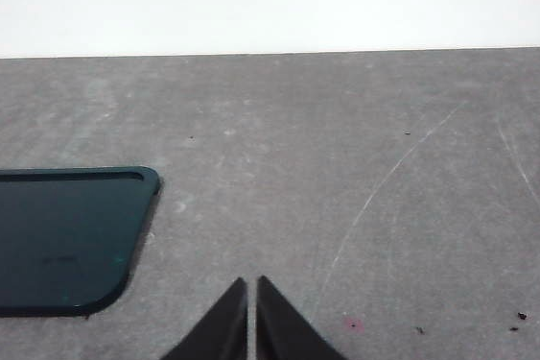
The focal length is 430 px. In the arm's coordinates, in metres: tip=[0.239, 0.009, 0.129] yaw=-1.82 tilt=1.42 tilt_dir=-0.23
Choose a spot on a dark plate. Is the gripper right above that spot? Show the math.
Dark plate: at (32, 241)
Going straight down, the gripper lands: below the picture
Gap right in the picture ≈ -0.166 m
Gap up in the picture ≈ 0.163 m
Picture right, in the arm's axes = (cos(yaw), sin(yaw)) = (cos(-1.82), sin(-1.82)) = (-0.247, -0.969)
Picture up, in the arm's axes = (-sin(yaw), cos(yaw)) = (0.969, -0.247)
Move = gap right × picture right + gap up × picture up = -0.166 × (-0.247, -0.969) + 0.163 × (0.969, -0.247) = (0.199, 0.121) m
Goal = tip + move = (0.239, 0.009) + (0.199, 0.121) = (0.438, 0.130) m
Distance to move = √(0.199² + 0.121²) = 0.233 m
Lined up (within 0.02 m)? 0.233 ≥ 0.02, so no
